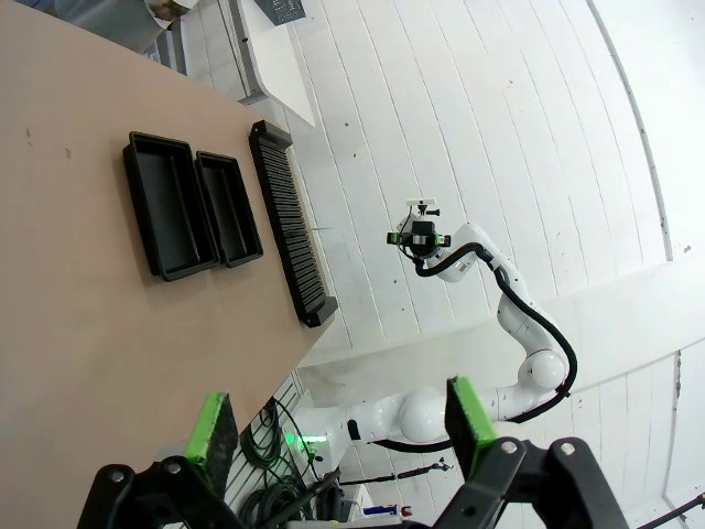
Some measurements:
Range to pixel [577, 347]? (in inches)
~70.6 in
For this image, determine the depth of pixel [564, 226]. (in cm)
~183.2 cm
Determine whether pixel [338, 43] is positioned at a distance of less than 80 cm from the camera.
no
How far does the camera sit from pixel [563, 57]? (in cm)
~170.9 cm
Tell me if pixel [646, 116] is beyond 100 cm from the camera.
yes
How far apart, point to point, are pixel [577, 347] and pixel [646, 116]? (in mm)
~1324 mm
